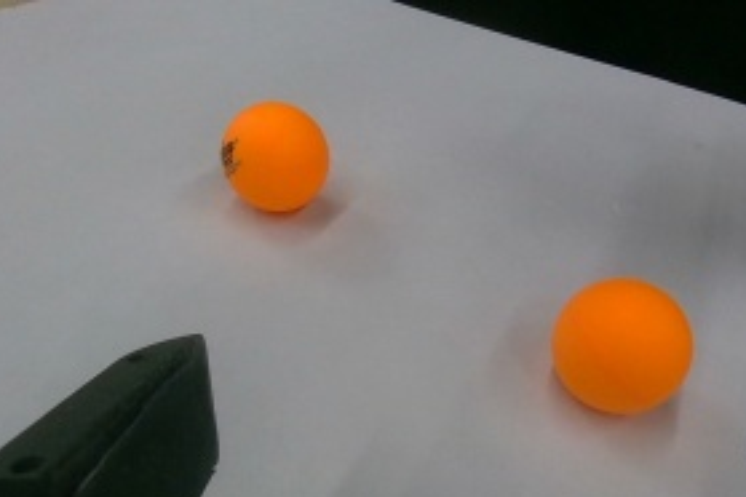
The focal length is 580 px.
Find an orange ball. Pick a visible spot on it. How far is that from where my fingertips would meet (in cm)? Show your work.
Where the fingertips would meet: pixel (475, 354), depth ≈ 11.2 cm
Orange ball: pixel (621, 332), depth ≈ 15.5 cm
Ahead = object depth − fingertip depth = 15.5 − 11.2 = 4.3 cm
Right of the fingertips ≈ 4.3 cm
Down from the fingertips ≈ -0.3 cm
Distance = √(ahead² + right² + down²) = √(4.3² + 4.3² + (-0.3)²) = 6.1 cm
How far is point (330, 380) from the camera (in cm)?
17.1
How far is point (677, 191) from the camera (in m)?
0.285
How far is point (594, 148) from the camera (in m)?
0.305
